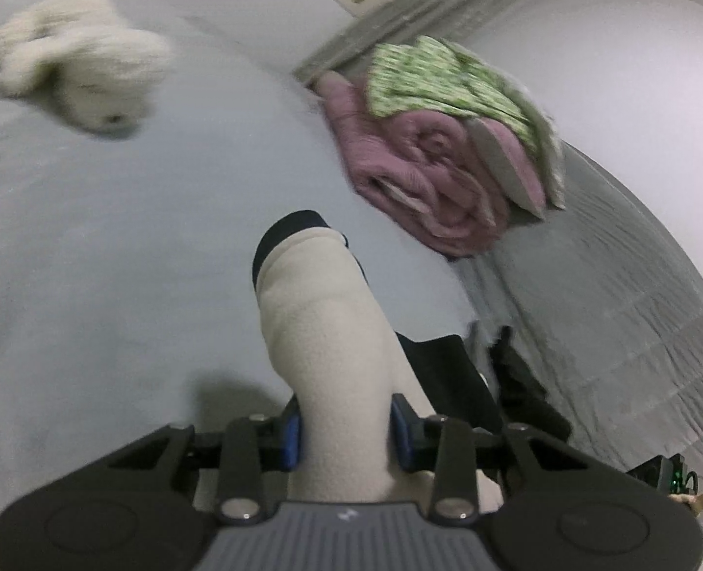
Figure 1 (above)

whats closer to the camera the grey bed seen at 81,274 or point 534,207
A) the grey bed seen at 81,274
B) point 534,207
A
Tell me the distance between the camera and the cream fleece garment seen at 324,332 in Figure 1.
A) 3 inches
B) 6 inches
B
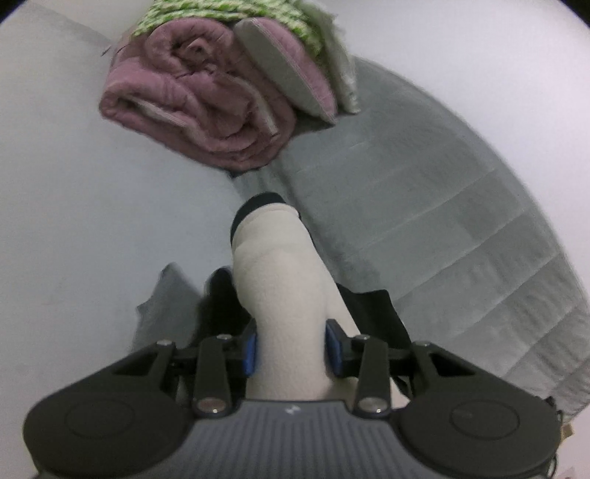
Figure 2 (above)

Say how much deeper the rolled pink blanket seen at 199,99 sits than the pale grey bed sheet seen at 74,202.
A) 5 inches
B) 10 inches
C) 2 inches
B
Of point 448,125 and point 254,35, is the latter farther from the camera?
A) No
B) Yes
A
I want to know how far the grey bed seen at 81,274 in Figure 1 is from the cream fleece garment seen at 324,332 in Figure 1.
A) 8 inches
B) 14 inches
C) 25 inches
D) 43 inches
A
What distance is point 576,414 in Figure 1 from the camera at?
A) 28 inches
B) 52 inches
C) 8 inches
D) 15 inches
A
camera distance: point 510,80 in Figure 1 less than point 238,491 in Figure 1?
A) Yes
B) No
B
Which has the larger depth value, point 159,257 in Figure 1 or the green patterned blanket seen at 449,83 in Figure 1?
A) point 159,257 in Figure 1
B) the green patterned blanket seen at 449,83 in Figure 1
B
